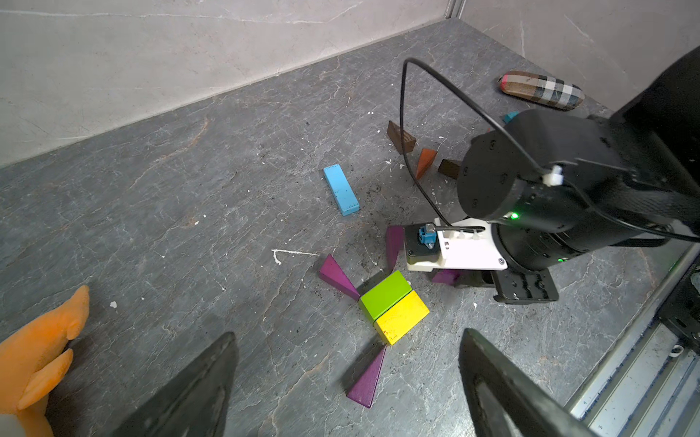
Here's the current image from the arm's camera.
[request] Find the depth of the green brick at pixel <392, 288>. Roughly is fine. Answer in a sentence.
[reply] As far as I can tell, the green brick at pixel <392, 288> is 30 cm from the camera.
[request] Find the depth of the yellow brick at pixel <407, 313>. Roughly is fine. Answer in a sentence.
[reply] As far as I can tell, the yellow brick at pixel <407, 313> is 28 cm from the camera.
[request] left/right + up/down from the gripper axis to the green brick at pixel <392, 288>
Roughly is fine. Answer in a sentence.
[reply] The in-plane displacement from the gripper axis to the green brick at pixel <392, 288> amounts to 5 cm right and 13 cm down.
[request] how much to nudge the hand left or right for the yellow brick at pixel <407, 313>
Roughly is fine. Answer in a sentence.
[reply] To line the gripper up with the yellow brick at pixel <407, 313>, it needs to move 7 cm right.
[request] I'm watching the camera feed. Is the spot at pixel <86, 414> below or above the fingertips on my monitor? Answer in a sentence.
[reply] In the image, the spot at pixel <86, 414> is below the fingertips.
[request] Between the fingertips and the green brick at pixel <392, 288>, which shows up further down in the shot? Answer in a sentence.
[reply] In the shot, the fingertips appear further down.
